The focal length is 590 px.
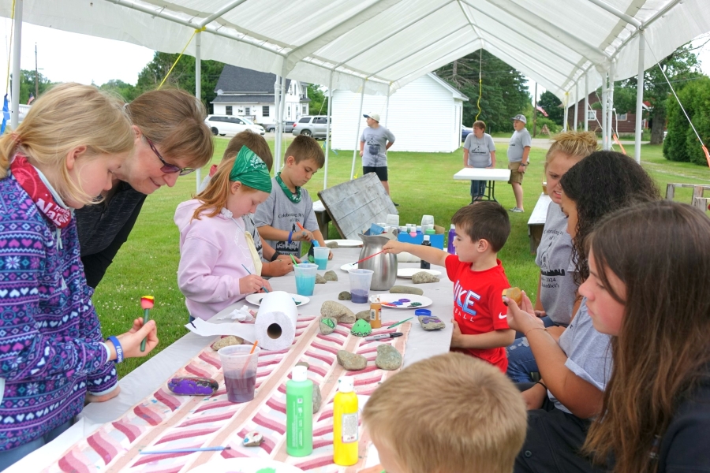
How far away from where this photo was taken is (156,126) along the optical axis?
243 centimetres

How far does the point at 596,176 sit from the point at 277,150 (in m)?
5.68

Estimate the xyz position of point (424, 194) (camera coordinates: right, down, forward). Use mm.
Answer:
(1819, -1112, 15523)

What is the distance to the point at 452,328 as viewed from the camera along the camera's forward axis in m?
2.80

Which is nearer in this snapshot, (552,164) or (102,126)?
(102,126)

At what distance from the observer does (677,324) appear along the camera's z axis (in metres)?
1.37

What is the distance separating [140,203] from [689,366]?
2395 millimetres

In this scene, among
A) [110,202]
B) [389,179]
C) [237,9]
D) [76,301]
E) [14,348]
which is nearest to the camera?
[14,348]

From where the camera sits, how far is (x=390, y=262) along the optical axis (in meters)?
3.54

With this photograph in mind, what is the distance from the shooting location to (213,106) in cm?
5709

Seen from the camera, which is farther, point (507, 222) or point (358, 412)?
point (507, 222)

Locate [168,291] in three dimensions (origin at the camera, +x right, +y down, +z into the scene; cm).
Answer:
(-215, 63, 679)

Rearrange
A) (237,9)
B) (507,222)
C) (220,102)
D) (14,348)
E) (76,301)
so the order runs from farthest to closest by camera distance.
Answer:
(220,102), (237,9), (507,222), (76,301), (14,348)

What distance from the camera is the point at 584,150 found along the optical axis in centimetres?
364

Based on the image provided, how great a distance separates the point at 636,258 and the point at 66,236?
1.62 metres

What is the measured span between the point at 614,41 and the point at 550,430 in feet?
23.3

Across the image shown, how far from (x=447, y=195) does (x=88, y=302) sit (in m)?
13.9

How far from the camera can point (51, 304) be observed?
1.71 metres

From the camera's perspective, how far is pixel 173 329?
544 centimetres

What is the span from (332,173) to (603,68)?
42.2 ft

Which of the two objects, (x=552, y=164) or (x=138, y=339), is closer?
(x=138, y=339)

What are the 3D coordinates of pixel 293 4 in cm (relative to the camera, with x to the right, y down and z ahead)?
(-65, -243, 615)

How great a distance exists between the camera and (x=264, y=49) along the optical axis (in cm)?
697
